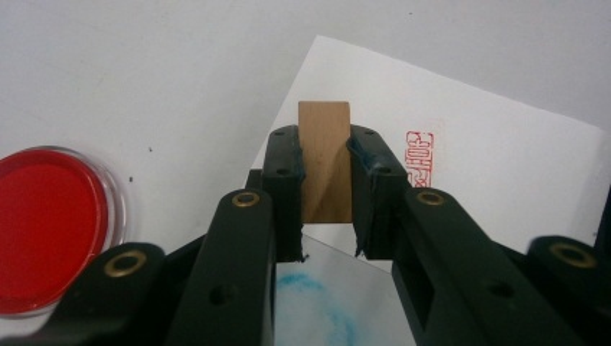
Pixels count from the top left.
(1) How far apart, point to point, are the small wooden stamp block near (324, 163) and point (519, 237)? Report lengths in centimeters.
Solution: 10.5
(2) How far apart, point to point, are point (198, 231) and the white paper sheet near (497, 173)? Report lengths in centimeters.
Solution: 14.7
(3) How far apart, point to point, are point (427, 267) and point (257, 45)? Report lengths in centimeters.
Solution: 15.0
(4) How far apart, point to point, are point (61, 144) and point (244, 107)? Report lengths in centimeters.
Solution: 10.2
